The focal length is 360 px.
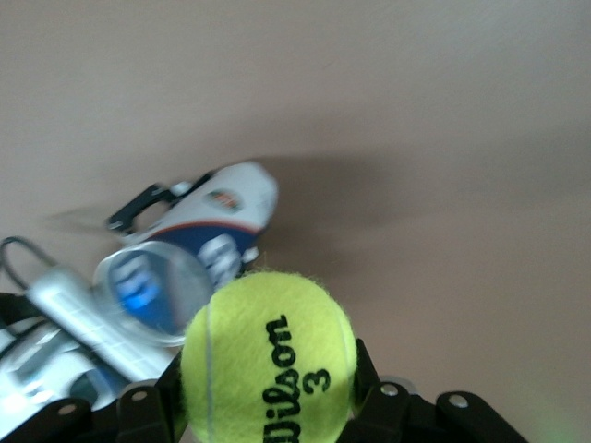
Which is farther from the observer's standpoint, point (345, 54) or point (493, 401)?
point (493, 401)

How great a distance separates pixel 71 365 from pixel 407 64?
0.379 m

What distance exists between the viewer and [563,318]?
1.309ft

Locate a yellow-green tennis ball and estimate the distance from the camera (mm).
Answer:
(268, 355), 119 mm

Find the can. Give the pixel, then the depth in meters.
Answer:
(199, 245), 0.234 meters

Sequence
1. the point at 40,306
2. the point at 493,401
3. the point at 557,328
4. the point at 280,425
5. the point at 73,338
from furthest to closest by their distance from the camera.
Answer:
1. the point at 493,401
2. the point at 557,328
3. the point at 73,338
4. the point at 40,306
5. the point at 280,425

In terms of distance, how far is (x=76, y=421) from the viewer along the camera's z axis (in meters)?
0.100

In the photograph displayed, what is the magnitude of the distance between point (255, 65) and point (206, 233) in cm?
19.5

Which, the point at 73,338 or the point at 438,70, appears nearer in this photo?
the point at 73,338

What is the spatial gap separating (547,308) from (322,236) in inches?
10.41

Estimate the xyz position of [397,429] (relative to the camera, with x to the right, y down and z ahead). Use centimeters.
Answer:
(2.5, 5.1, 8.8)

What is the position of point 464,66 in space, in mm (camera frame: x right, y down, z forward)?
(149, -140, 319)

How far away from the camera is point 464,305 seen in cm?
41.5

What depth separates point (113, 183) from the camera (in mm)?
432

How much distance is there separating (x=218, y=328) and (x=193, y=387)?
0.82 inches

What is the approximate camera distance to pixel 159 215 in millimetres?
426

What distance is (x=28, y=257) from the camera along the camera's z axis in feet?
1.672

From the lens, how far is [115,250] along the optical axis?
1.561 ft

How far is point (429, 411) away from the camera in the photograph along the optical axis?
0.108 metres
